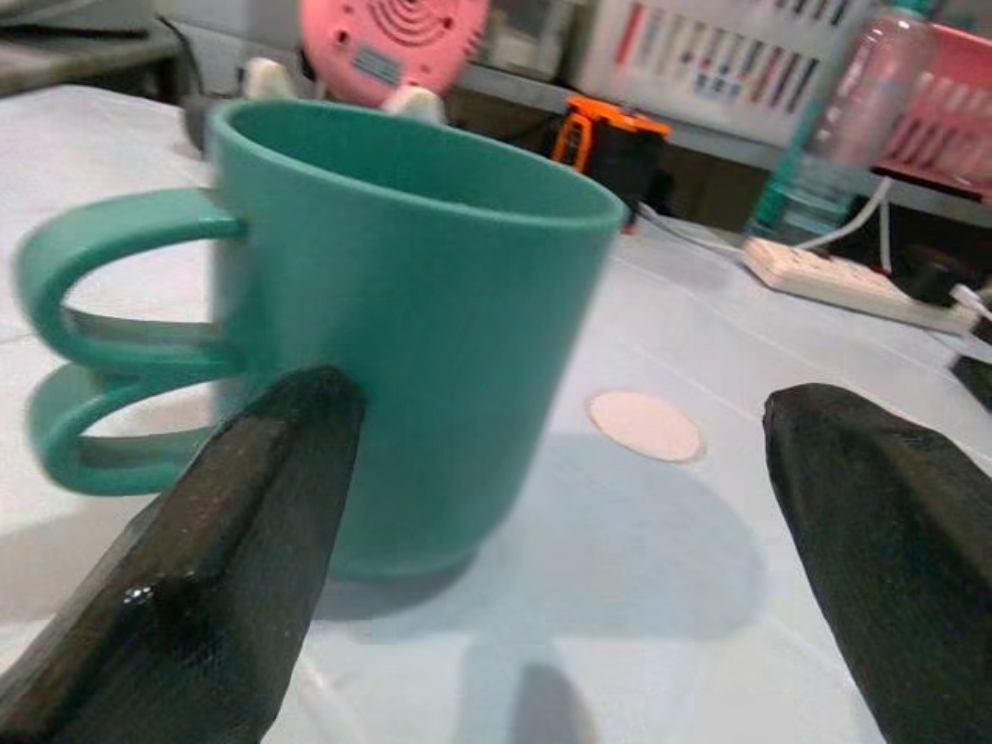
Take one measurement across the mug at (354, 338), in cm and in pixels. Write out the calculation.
Physical size ≈ 9.8 cm
Endpoints: (32, 233), (550, 403)
Size in the image = √((550 − 32)² + (403 − 233)²) = 545 px
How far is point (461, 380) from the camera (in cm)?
11.1
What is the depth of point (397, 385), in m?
0.107
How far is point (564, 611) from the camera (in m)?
0.154
